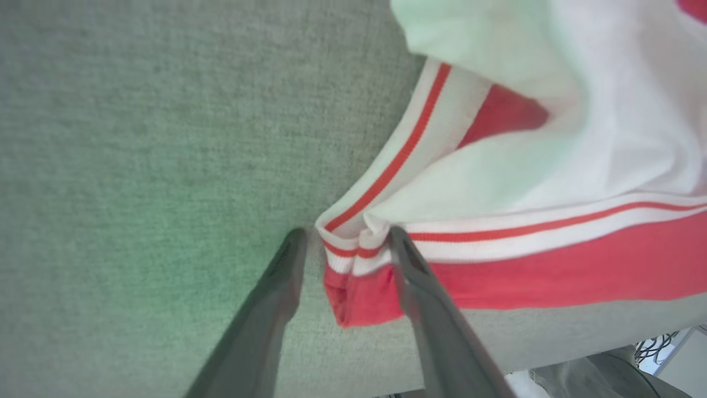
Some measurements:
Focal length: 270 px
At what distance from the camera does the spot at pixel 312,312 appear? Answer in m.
0.113
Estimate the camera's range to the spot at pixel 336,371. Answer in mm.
144
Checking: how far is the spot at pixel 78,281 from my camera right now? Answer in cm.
7.9
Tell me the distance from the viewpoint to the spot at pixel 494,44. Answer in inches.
2.8
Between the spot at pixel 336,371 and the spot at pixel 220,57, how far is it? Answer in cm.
14.9
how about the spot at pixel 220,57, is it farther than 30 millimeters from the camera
yes
